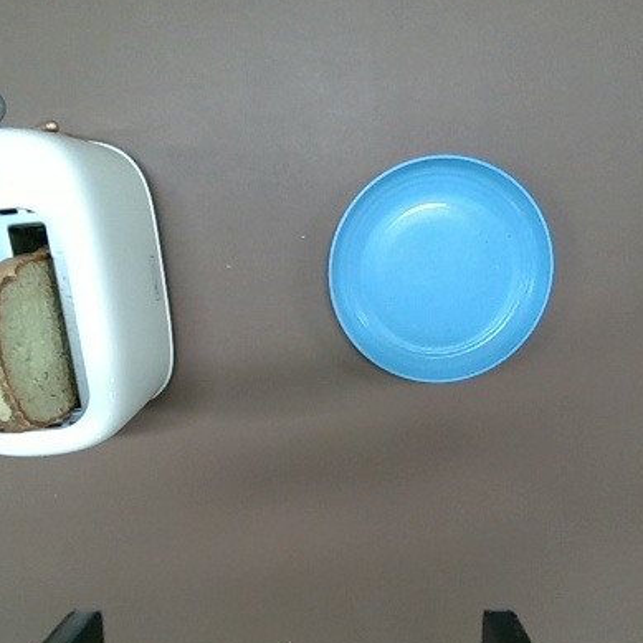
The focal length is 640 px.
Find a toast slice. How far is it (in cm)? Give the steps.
Position in the image: (17, 329)
Edges: (1, 263), (35, 428)
Span in pixels = sqrt((35 - 1)^2 + (428 - 263)^2) = 168 px
True span ≈ 10.5 cm
Distance = focal length * true span / span in pixels = 640 * 10.5 / 168 = 40.0 cm
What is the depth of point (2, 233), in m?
0.42
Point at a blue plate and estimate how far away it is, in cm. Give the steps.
Position in the image: (442, 260)
Edges: (441, 156), (441, 381)
Span in pixels = 381 - 156 = 225 px
True span ≈ 19.8 cm
Distance = focal length * true span / span in pixels = 640 * 19.8 / 225 = 56.3 cm
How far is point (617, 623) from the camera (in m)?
0.69
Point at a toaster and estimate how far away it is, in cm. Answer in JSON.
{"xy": [2, 192], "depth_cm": 40.9}
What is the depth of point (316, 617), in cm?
68.0
